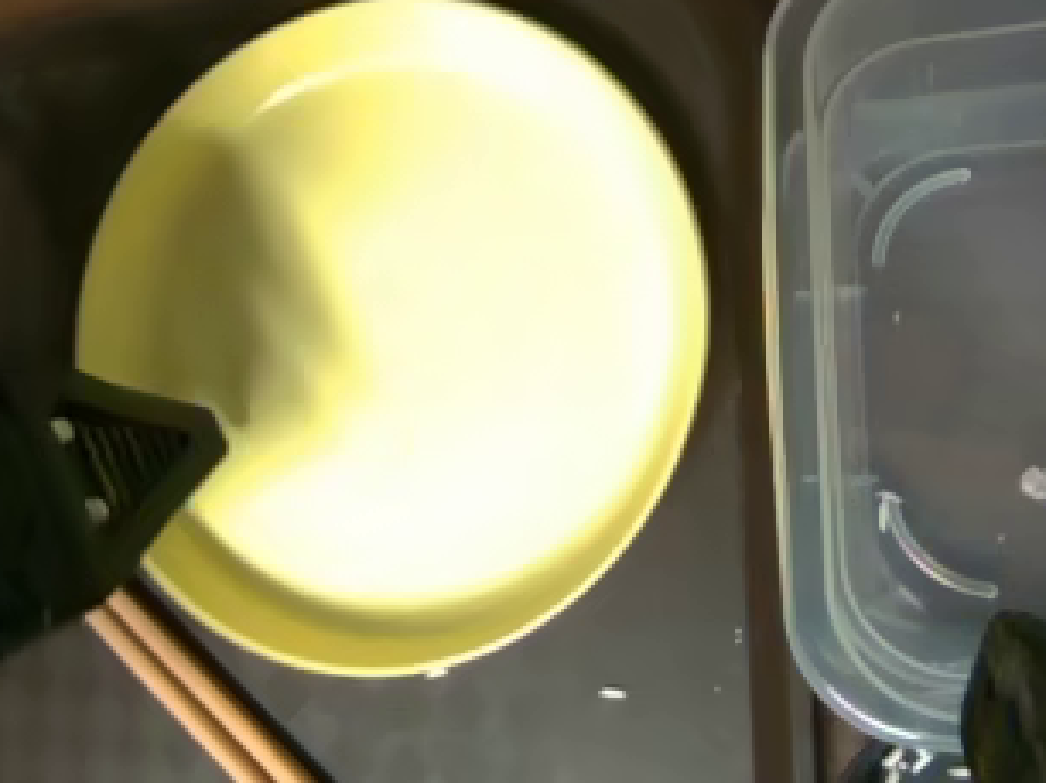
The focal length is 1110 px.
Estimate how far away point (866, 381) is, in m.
0.268
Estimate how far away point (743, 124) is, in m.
0.291
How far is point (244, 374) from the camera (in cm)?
33.4
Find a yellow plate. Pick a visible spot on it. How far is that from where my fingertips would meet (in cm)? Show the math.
Where the fingertips would meet: pixel (401, 707), depth ~ 9.5 cm
Yellow plate: pixel (394, 264), depth ~ 32.0 cm
Forward = object depth - fingertip depth = 32.0 - 9.5 = 22.5 cm
Right of the fingertips ~ -0.2 cm
Down from the fingertips ~ -4.5 cm
Straight-line distance = sqrt(forward**2 + right**2 + down**2) = sqrt(22.5**2 + (-0.2)**2 + (-4.5)**2) = 22.9 cm
